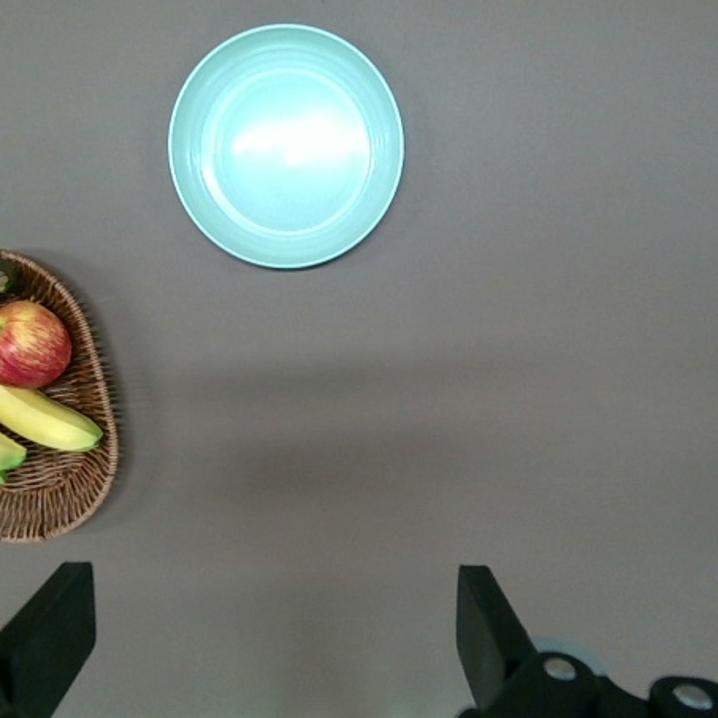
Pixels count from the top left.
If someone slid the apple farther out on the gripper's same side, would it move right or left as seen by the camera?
left
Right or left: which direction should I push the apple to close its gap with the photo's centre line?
right
